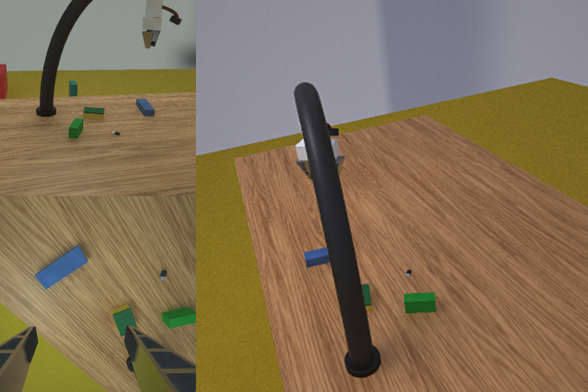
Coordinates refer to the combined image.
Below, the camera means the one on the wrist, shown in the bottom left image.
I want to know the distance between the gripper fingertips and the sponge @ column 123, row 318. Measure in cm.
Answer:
35.1 cm.
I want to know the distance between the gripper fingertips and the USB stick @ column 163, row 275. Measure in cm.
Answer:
39.2 cm.
